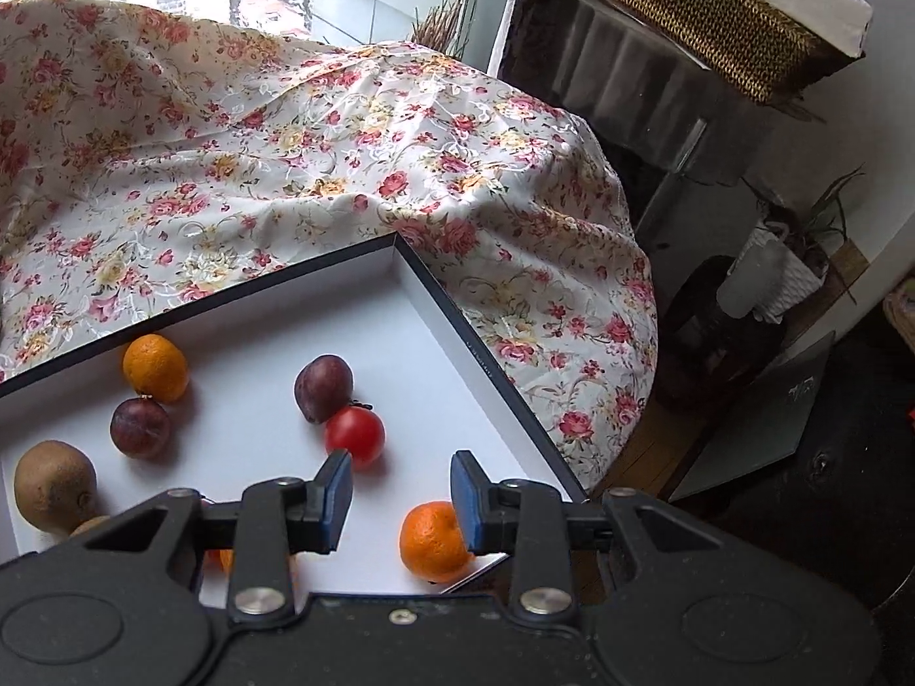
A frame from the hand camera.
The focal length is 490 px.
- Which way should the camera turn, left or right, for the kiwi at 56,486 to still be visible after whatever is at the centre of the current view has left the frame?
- left
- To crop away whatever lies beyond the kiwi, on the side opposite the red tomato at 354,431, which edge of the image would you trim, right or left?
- left
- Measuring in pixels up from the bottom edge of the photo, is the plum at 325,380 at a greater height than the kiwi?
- yes
